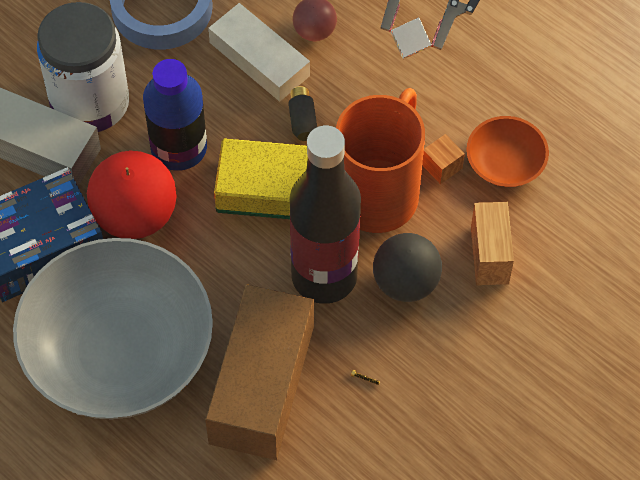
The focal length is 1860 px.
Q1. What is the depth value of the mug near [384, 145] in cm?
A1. 171 centimetres

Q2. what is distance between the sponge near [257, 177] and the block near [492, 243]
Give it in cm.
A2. 22 centimetres

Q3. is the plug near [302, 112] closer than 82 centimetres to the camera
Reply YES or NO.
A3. NO

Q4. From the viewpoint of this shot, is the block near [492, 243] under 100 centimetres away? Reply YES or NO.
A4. NO

